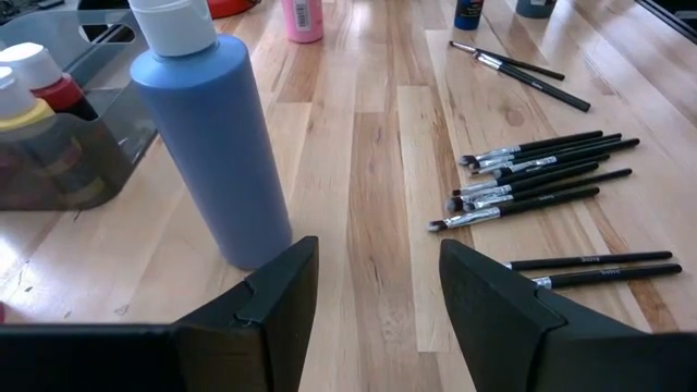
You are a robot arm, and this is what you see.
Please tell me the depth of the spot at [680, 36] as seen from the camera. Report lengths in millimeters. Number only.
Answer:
439
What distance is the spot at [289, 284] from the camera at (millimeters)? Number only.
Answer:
74
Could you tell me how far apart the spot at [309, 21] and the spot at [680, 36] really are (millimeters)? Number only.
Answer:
466
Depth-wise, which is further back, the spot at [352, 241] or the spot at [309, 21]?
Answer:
spot at [309, 21]
